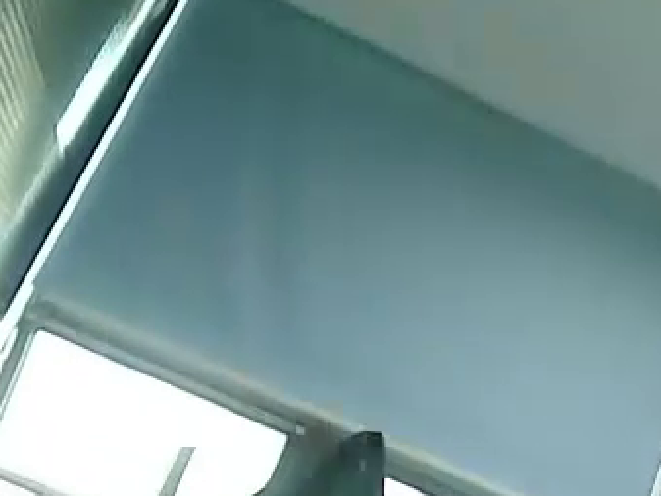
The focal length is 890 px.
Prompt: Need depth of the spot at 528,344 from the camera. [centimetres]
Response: 243.8

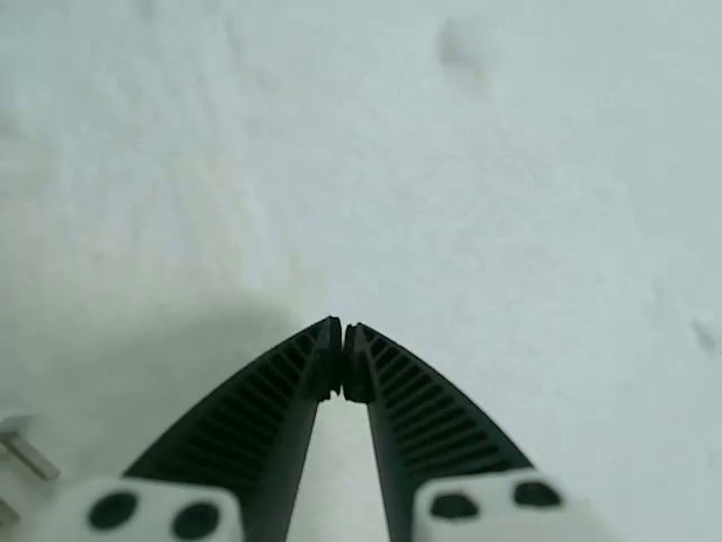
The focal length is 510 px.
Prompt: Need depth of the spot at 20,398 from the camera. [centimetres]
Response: 13.0

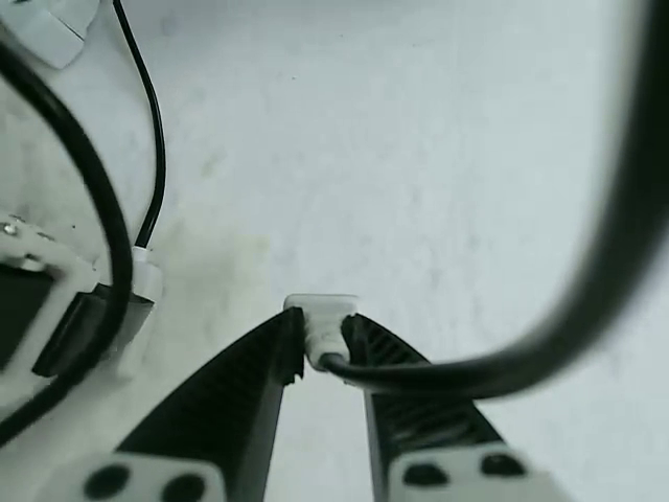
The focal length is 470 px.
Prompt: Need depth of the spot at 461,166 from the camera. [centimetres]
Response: 25.0

